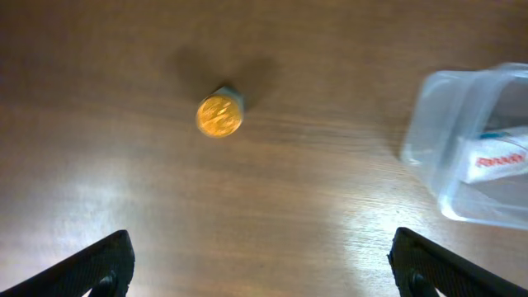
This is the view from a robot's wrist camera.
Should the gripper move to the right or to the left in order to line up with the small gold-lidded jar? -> left
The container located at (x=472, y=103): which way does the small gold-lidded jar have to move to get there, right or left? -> right
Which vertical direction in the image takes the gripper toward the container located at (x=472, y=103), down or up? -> up
